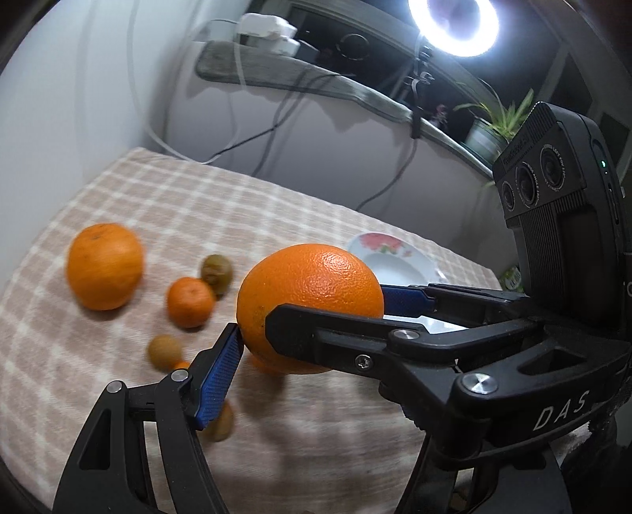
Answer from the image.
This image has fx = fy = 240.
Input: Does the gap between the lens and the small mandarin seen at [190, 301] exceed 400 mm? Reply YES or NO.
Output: NO.
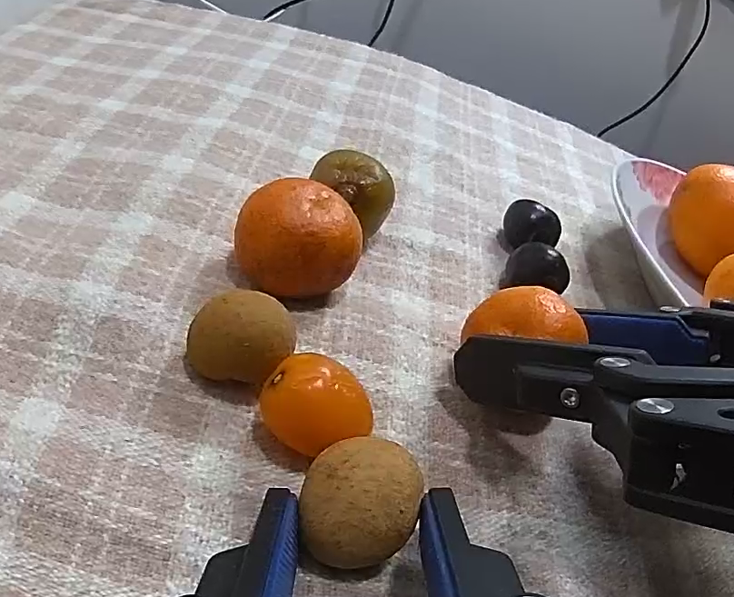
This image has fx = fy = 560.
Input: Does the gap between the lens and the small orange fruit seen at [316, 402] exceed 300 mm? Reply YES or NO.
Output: NO.
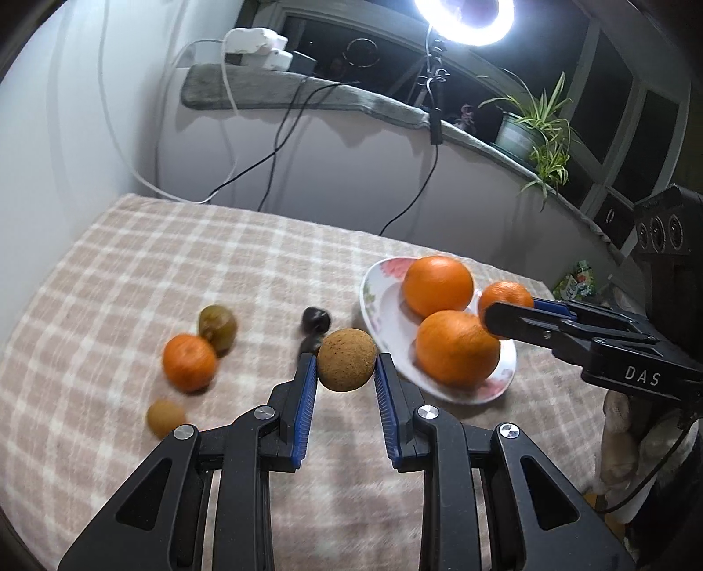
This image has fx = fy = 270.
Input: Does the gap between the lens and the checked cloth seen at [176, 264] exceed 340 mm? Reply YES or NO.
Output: NO.
